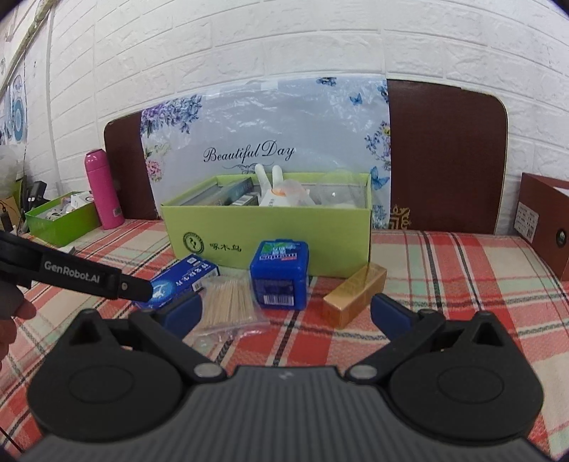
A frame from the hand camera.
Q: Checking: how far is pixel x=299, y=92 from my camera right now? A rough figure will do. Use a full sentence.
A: From the viewpoint of this photo, pixel x=299, y=92 is 0.37 m away.
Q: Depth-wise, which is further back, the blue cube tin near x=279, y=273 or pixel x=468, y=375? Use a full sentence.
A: Measured from the camera, the farther of the blue cube tin near x=279, y=273 and pixel x=468, y=375 is the blue cube tin near x=279, y=273.
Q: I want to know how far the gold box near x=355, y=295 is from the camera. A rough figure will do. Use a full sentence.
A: From where the picture was taken, the gold box near x=355, y=295 is about 0.24 m away.
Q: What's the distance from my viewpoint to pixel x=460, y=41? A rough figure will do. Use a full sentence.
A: From where the picture was taken, pixel x=460, y=41 is about 0.27 m away.
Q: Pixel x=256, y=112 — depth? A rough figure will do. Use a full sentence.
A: Measured from the camera, pixel x=256, y=112 is 0.40 m away.
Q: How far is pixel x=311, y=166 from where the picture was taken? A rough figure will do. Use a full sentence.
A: From where the picture was taken, pixel x=311, y=166 is about 0.42 m away.
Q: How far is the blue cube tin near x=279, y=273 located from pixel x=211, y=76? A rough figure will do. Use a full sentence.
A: As the crow flies, the blue cube tin near x=279, y=273 to pixel x=211, y=76 is 0.39 m.
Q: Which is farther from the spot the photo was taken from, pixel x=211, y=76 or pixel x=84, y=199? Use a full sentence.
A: Of the two, pixel x=211, y=76 and pixel x=84, y=199, the farther is pixel x=84, y=199.
